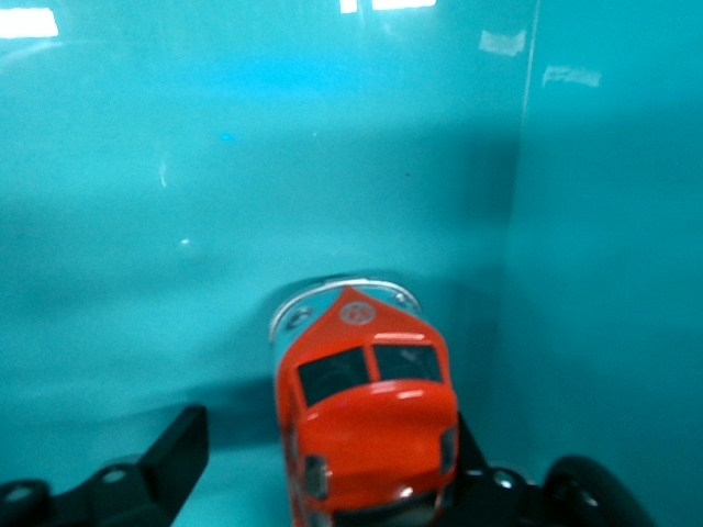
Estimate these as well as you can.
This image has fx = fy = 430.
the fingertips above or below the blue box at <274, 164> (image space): below
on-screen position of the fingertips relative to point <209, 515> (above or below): above
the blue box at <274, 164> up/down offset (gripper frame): up 4 in
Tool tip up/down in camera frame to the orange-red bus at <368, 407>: up
